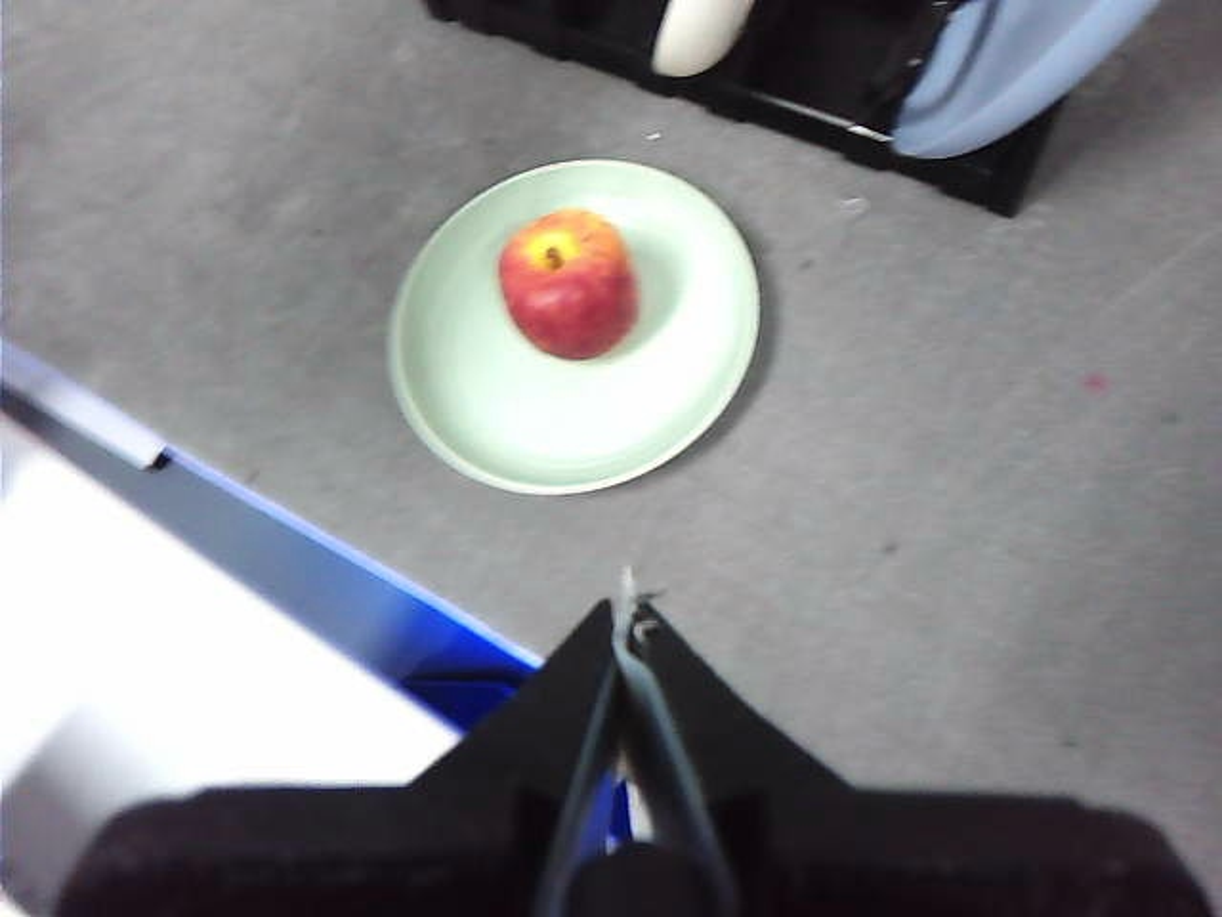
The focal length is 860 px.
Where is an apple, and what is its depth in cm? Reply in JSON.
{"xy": [566, 268], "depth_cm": 42.1}
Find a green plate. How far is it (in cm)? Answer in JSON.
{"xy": [527, 421], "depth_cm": 46.8}
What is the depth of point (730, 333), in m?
0.46
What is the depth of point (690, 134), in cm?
52.0
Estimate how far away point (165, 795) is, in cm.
43.2
